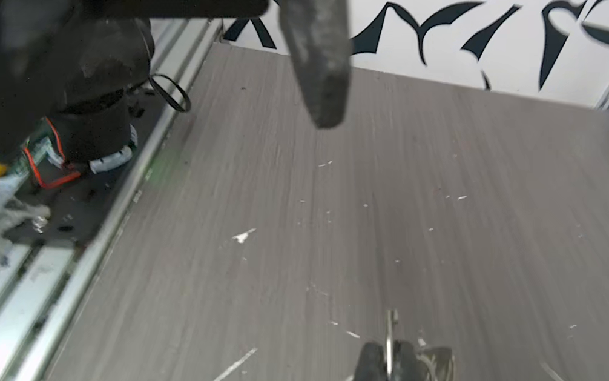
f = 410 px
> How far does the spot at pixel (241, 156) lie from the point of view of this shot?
47 centimetres
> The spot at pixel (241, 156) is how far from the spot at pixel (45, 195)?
17 centimetres
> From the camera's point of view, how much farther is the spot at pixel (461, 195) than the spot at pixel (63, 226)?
8 centimetres
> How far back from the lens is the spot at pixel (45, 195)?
40 centimetres
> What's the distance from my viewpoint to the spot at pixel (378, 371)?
9 centimetres
